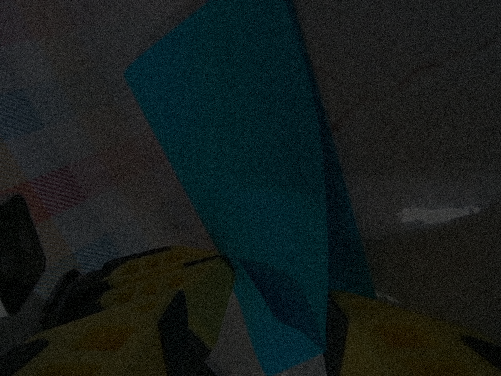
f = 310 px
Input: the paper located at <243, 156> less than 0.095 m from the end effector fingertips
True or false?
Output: true
